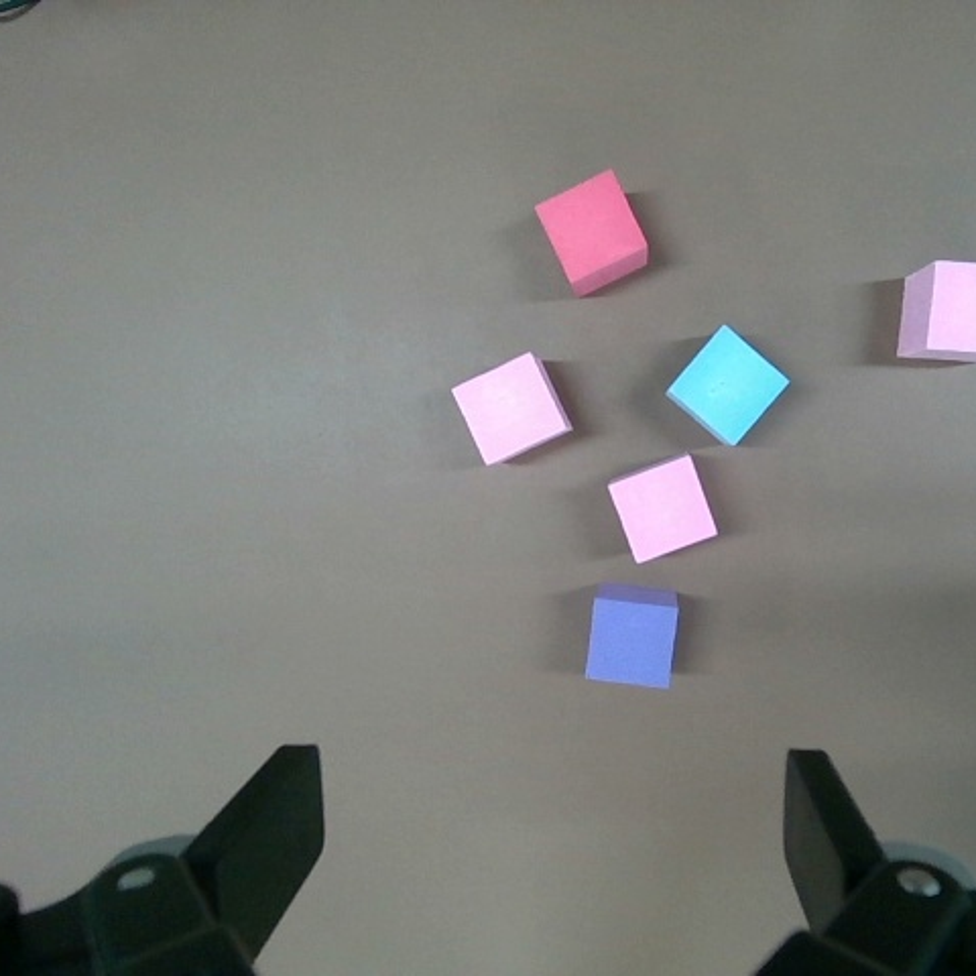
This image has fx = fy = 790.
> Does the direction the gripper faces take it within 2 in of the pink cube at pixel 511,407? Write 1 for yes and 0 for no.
0
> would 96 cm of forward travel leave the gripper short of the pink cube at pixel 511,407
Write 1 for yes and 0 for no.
0
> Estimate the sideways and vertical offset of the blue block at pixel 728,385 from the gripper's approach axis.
right 9.8 cm / up 10.6 cm
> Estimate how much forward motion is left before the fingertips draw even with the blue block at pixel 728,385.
39.5 cm
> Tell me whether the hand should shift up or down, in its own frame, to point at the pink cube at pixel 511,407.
up
